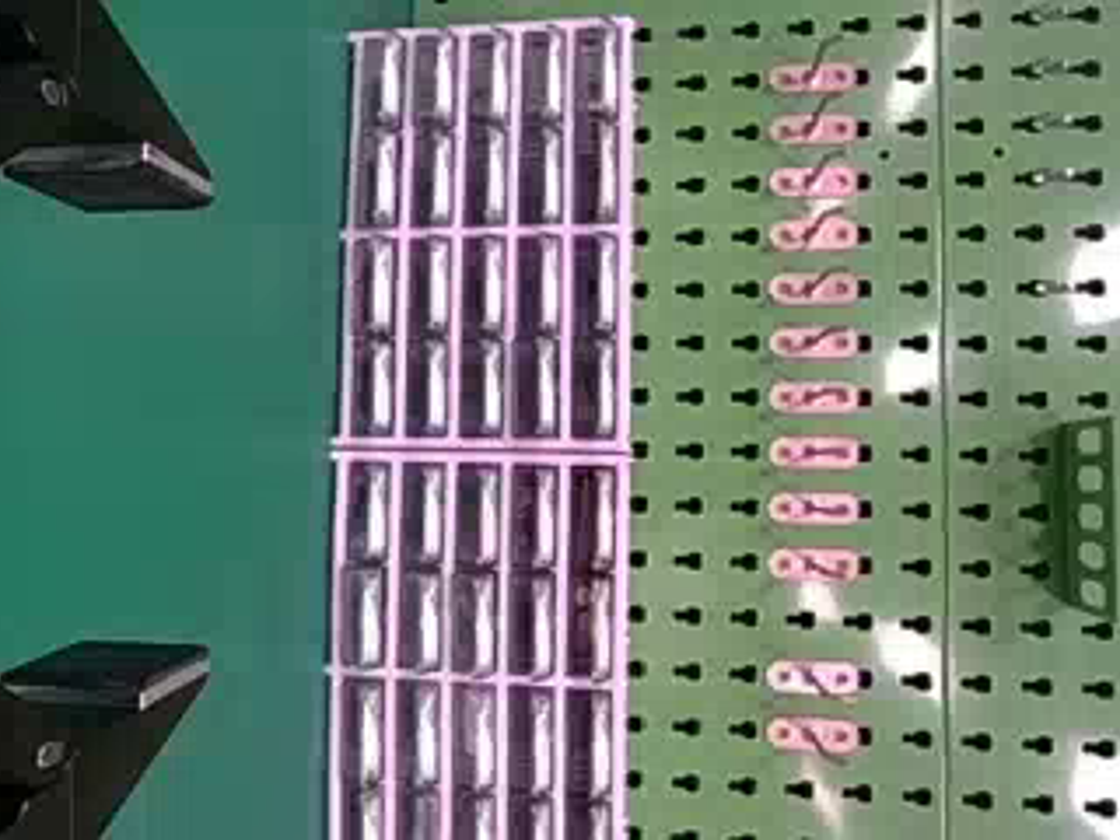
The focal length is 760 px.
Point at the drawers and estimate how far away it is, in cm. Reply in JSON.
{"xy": [484, 456], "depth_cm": 55.5}
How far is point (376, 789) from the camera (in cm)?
55.5
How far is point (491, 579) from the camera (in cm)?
54.7
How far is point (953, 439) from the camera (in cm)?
66.3
